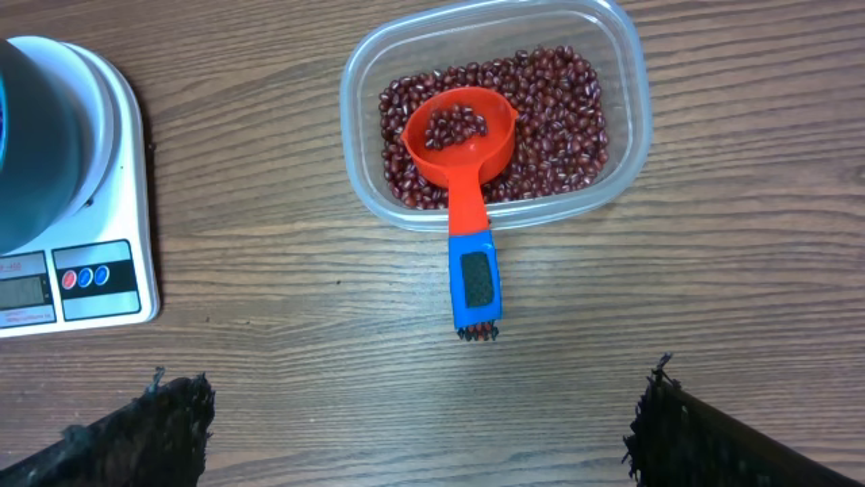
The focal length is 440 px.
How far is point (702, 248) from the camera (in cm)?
27.5
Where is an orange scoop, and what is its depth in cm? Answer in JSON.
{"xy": [461, 167], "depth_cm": 23.6}
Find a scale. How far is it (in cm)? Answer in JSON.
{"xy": [79, 276], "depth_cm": 32.6}
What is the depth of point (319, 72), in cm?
32.4
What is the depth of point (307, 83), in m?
0.325
